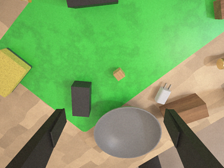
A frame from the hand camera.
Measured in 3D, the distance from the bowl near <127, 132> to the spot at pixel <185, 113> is 7 in.
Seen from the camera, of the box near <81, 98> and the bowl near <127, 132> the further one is the bowl.
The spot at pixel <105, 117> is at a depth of 16 in.
